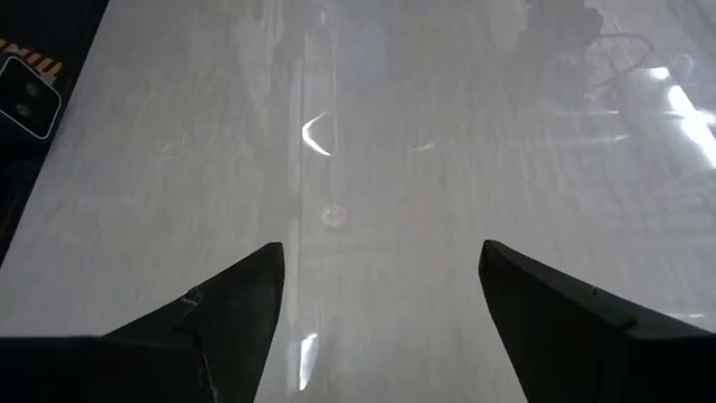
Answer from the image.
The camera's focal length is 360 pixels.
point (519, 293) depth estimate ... 8.6 centimetres
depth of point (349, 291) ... 21.3 centimetres
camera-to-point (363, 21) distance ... 33.2 centimetres
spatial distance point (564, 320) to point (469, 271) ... 15.3 centimetres
